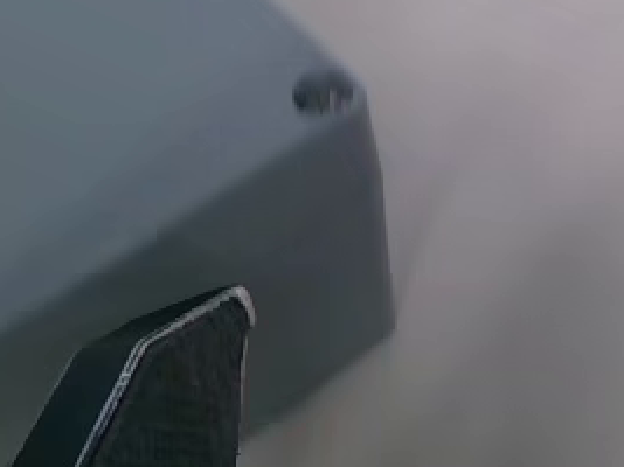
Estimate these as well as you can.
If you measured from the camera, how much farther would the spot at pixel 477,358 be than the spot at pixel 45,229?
About 0.049 m
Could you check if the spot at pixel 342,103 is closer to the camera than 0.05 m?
No
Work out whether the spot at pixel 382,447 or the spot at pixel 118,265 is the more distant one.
The spot at pixel 382,447
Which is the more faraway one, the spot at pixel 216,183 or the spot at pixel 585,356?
The spot at pixel 585,356
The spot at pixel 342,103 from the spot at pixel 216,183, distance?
About 0.018 m
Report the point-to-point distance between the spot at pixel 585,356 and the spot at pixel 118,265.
About 0.083 m
